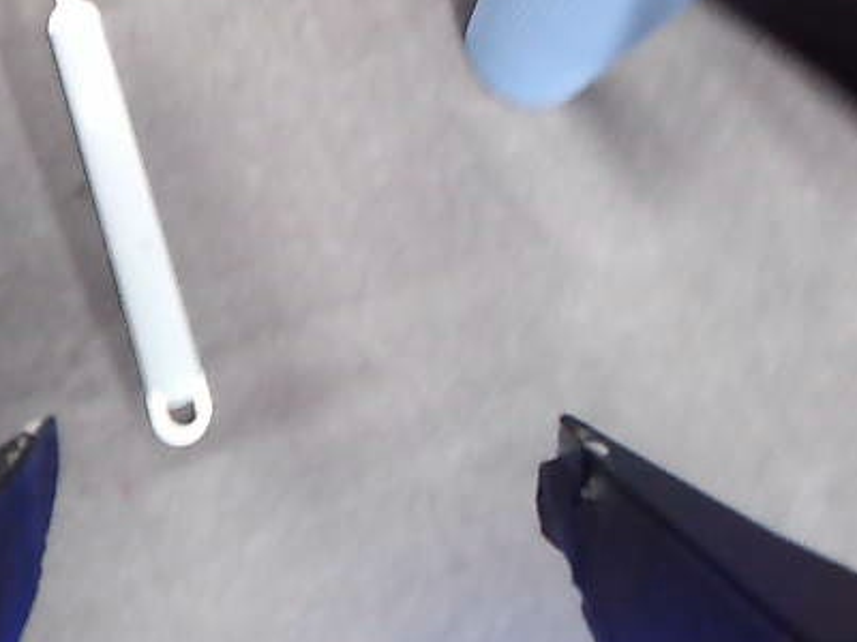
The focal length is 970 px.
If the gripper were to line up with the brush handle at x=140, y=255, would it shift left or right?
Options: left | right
left
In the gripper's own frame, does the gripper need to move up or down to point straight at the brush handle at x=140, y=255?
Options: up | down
down
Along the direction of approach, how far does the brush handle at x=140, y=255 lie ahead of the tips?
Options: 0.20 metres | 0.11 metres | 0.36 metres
0.20 metres
